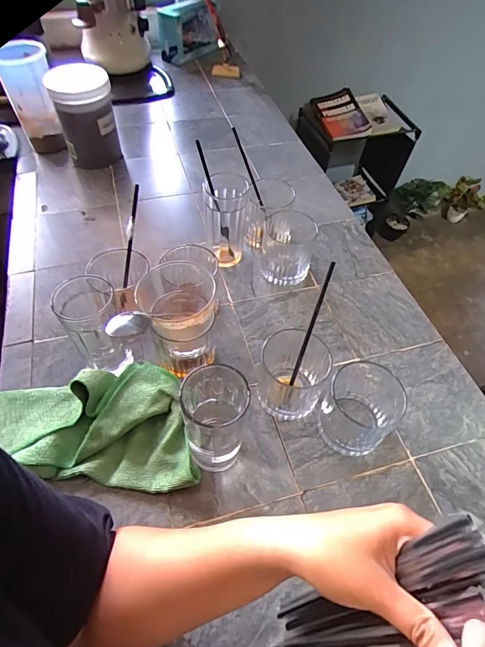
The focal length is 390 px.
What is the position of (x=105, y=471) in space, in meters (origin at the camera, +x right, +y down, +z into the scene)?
(-0.158, 0.170, 0.450)

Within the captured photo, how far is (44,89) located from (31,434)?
0.644m

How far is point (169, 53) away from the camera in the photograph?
1.206 meters

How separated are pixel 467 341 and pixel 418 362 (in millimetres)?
1480

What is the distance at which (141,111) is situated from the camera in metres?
1.031

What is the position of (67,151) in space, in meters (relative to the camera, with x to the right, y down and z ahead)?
(-0.381, -0.373, 0.853)

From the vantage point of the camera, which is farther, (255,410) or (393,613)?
(255,410)

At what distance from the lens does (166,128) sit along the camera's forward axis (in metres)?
0.969

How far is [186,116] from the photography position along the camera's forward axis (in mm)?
1044

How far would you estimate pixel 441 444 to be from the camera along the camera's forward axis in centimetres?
50.4

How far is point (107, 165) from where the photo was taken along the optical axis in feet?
2.835

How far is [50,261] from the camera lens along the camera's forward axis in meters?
0.668

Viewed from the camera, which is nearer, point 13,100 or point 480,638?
point 480,638

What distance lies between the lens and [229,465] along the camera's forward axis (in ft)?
1.544

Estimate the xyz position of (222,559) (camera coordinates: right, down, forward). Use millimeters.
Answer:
(-14, 167, 278)

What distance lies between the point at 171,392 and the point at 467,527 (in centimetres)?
35.2

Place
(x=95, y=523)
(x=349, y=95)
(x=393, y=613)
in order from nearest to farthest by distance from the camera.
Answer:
1. (x=393, y=613)
2. (x=95, y=523)
3. (x=349, y=95)

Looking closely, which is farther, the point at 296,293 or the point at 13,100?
the point at 13,100

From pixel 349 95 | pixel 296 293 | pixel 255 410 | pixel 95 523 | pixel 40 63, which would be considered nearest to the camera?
pixel 95 523

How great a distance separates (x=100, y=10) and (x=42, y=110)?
14.94 inches

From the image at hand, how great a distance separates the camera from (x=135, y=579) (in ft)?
0.997

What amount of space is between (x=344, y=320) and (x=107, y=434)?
384mm

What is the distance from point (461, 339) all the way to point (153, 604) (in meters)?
1.893
